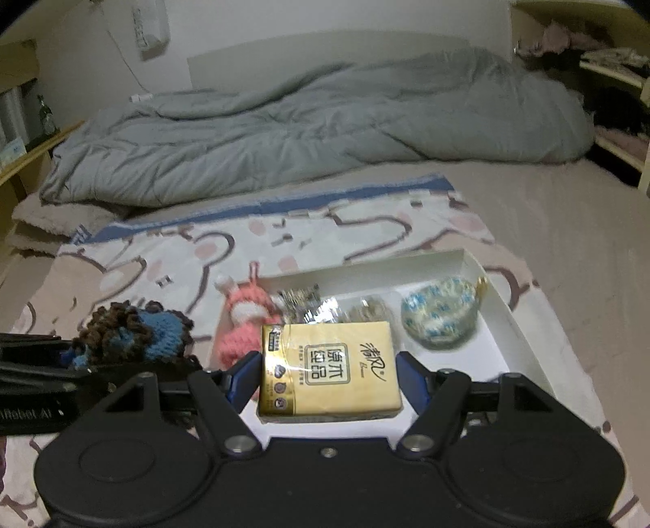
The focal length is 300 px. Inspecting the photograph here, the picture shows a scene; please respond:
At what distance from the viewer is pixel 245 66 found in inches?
36.51

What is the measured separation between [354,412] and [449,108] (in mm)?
900

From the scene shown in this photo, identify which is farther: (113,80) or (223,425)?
(113,80)

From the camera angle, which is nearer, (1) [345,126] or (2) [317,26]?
(1) [345,126]

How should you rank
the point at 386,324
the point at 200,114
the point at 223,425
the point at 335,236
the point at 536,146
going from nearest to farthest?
the point at 223,425 → the point at 386,324 → the point at 335,236 → the point at 536,146 → the point at 200,114

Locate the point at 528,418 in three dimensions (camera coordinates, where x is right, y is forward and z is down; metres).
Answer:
(0.048, 0.057, 0.033)

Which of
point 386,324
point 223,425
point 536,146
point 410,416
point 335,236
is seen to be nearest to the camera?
point 223,425

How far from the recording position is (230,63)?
0.907m

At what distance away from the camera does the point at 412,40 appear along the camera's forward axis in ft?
2.930

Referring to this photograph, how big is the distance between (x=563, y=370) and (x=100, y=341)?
400 mm

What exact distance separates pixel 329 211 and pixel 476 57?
89.7 centimetres

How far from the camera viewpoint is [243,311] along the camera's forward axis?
33.1cm

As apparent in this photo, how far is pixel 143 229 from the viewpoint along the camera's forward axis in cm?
59.6

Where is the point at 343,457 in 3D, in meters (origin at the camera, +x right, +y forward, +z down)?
(0.002, 0.052, 0.035)

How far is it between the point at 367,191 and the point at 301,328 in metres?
0.517

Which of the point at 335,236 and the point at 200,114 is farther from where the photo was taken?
the point at 200,114

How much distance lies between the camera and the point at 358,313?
31.9cm

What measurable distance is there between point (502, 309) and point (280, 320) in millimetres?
249

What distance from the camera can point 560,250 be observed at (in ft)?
1.386

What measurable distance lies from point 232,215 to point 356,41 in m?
0.900

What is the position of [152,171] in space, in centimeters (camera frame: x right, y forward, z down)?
(-46.9, 65.4, -29.1)

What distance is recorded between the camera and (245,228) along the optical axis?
21.13 inches

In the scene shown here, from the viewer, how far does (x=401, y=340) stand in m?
0.326
